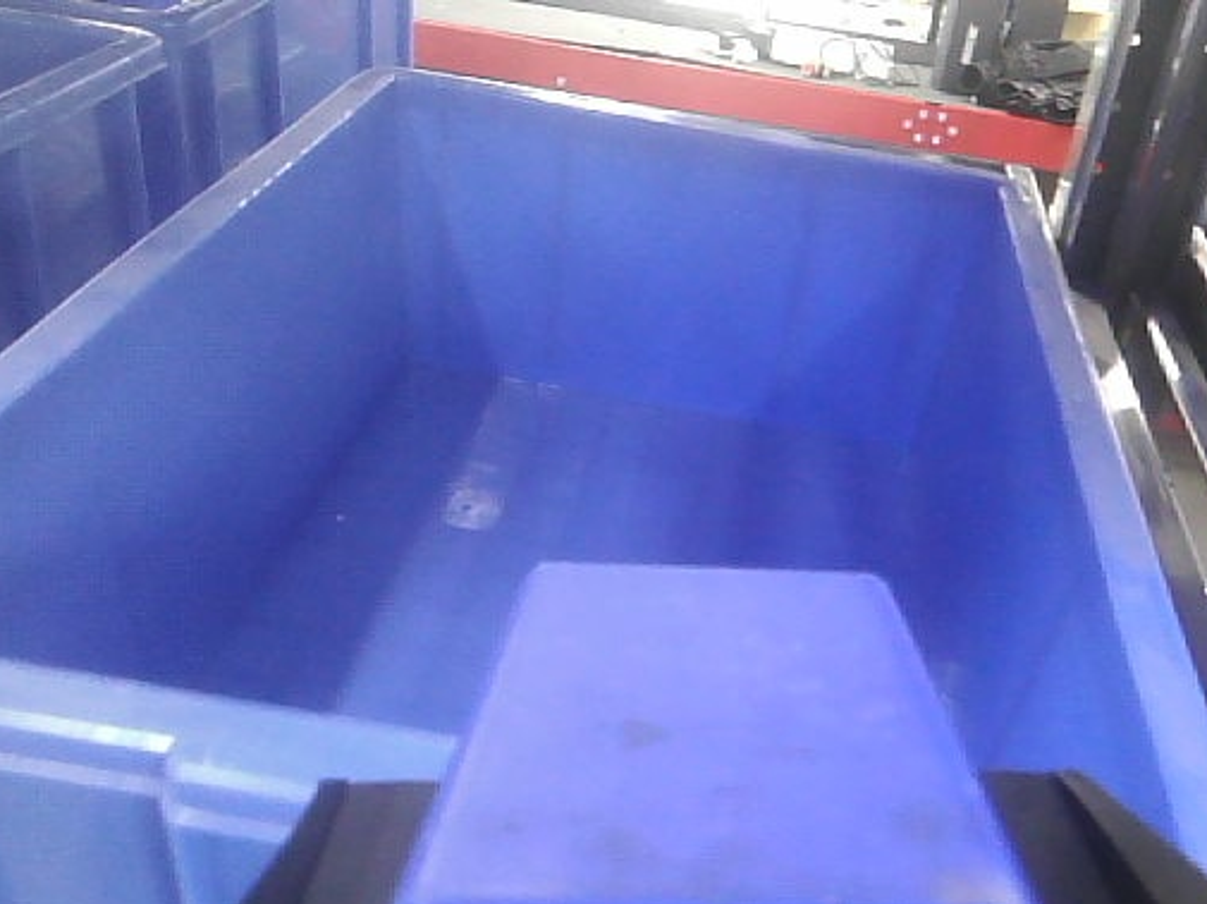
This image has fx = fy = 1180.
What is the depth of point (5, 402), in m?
0.35
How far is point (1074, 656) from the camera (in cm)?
36.7
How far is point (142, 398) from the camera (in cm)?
41.6
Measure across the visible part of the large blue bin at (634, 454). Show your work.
Physical size: about 36.0 cm
Opposite edges: (3, 356), (1148, 534)
Size in the image = sqrt((1148 - 3)^2 + (534 - 356)^2) = 1159 px
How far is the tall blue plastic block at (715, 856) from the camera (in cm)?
7.3
